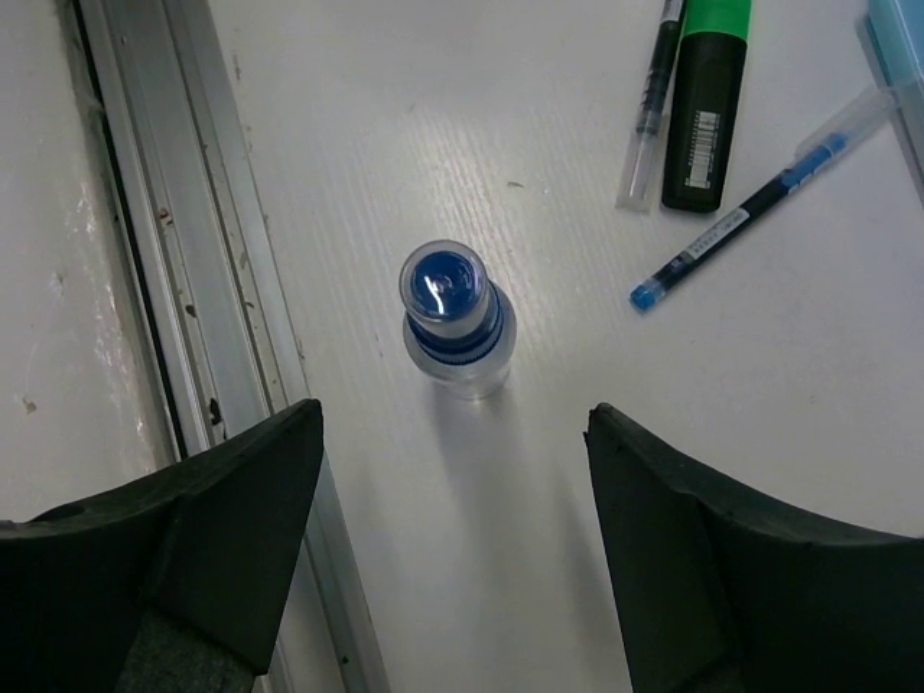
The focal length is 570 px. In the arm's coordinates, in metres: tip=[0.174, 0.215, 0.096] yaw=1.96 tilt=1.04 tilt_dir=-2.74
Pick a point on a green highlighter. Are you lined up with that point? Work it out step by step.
Green highlighter: at (713, 44)
Where the gripper would land if lowered vertically: (466, 424)
Offset right in the image ≈ 0.104 m
Offset up in the image ≈ 0.156 m
Image right, in the arm's axes = (cos(yaw), sin(yaw)) = (cos(1.96), sin(1.96)) = (-0.379, 0.925)
Image up, in the arm's axes = (-sin(yaw), cos(yaw)) = (-0.925, -0.379)
Move = offset right · image right + offset up · image up = 0.104 · (-0.379, 0.925) + 0.156 · (-0.925, -0.379) = (-0.184, 0.037) m
New position = tip + move = (0.174, 0.215) + (-0.184, 0.037) = (-0.010, 0.252) m
Length of the move = √((-0.184)² + 0.037²) = 0.188 m
Lined up (within 0.02 m)? 0.188 ≥ 0.02, so no
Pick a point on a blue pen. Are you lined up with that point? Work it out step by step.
Blue pen: at (861, 119)
Where the gripper would land if lowered vertically: (466, 424)
Offset right in the image ≈ 0.171 m
Offset up in the image ≈ 0.131 m
Image right, in the arm's axes = (cos(yaw), sin(yaw)) = (cos(1.96), sin(1.96)) = (-0.379, 0.925)
Image up, in the arm's axes = (-sin(yaw), cos(yaw)) = (-0.925, -0.379)
Move = offset right · image right + offset up · image up = 0.171 · (-0.379, 0.925) + 0.131 · (-0.925, -0.379) = (-0.186, 0.109) m
New position = tip + move = (0.174, 0.215) + (-0.186, 0.109) = (-0.012, 0.324) m
Length of the move = √((-0.186)² + 0.109²) = 0.216 m
Lined up (within 0.02 m)? 0.216 ≥ 0.02, so no
